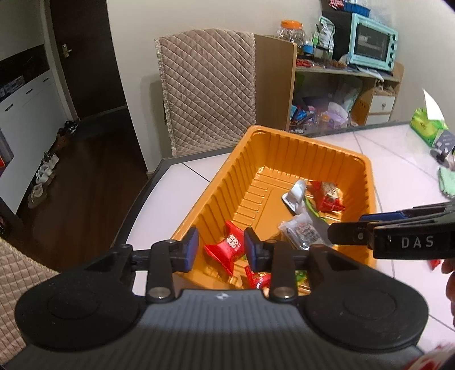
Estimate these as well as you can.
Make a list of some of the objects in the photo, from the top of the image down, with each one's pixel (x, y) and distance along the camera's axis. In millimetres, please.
dark brown door: [82, 30]; 1607 mm
plastic jar: [291, 30]; 822 mm
beige quilted chair: [207, 76]; 852 mm
shoe: [70, 127]; 2079 mm
shoe: [62, 140]; 1866 mm
shoe: [51, 161]; 1603 mm
shoe: [45, 167]; 1502 mm
shoe: [41, 178]; 1410 mm
orange plastic basket: [247, 190]; 333 mm
red candy: [326, 198]; 283 mm
clear plastic snack packet: [299, 231]; 233 mm
red candy: [226, 252]; 229 mm
red candy: [260, 280]; 208 mm

